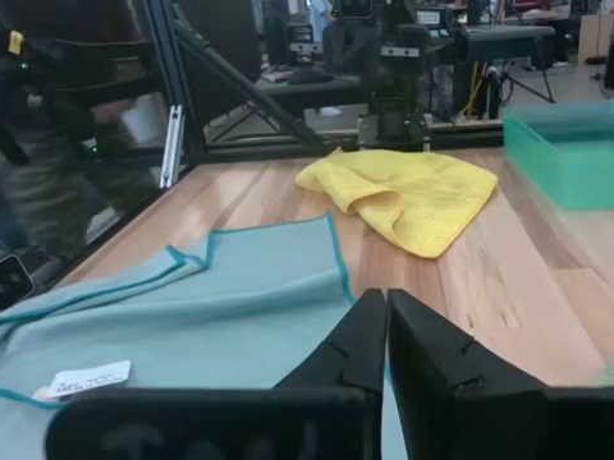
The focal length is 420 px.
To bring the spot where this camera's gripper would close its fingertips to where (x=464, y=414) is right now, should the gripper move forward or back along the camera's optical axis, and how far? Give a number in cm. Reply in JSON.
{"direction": "back", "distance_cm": 5.6}

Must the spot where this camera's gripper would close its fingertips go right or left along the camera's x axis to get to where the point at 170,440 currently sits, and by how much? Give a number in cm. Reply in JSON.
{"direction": "left", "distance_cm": 3.2}

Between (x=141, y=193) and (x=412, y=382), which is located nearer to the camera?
(x=412, y=382)

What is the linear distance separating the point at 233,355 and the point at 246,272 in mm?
116

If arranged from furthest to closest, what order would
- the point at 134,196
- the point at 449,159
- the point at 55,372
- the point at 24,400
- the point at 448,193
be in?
the point at 134,196, the point at 449,159, the point at 448,193, the point at 55,372, the point at 24,400

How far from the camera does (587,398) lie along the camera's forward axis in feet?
0.107

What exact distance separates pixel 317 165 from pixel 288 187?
7.1cm

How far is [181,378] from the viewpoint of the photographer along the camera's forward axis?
30.9cm

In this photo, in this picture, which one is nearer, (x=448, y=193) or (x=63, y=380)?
(x=63, y=380)

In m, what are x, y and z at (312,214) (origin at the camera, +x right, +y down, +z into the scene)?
(0.009, -0.020, 0.530)

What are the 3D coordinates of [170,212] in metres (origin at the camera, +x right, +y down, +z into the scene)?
(-0.188, -0.024, 0.597)

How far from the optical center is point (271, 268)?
0.426m

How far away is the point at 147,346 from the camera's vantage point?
1.138 feet

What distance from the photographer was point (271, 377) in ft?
0.971

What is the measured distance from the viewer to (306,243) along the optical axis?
1.518 ft

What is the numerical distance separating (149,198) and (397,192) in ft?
1.230

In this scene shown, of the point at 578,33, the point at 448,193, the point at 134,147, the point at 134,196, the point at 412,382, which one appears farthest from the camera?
the point at 578,33

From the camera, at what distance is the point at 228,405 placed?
3.6cm

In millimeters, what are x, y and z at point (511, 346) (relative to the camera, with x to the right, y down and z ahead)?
(147, 84, 285)

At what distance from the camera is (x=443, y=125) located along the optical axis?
0.741 meters

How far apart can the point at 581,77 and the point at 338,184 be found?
189.52 inches

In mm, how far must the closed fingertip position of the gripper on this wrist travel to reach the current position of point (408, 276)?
284

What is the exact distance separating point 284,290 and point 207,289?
0.087 meters

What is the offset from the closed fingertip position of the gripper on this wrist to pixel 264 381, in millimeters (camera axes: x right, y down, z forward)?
(-50, 87, 186)

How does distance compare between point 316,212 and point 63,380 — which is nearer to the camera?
point 63,380

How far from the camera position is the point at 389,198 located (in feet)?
1.620

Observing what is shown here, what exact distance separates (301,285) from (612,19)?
16.788 ft
